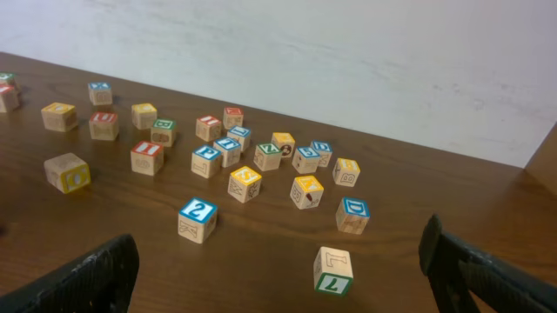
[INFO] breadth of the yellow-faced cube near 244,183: 1.7 inches
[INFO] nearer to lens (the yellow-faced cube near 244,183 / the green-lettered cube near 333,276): The green-lettered cube
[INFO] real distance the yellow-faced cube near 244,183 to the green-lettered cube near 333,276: 5.7 inches
